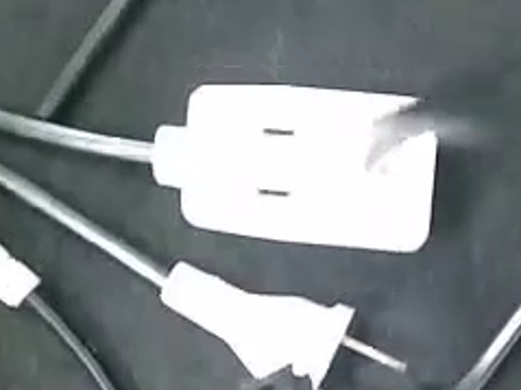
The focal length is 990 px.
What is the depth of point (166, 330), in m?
0.212
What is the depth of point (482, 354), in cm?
21.3
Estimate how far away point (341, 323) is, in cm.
20.8
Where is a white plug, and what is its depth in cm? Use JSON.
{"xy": [264, 162], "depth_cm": 20.1}
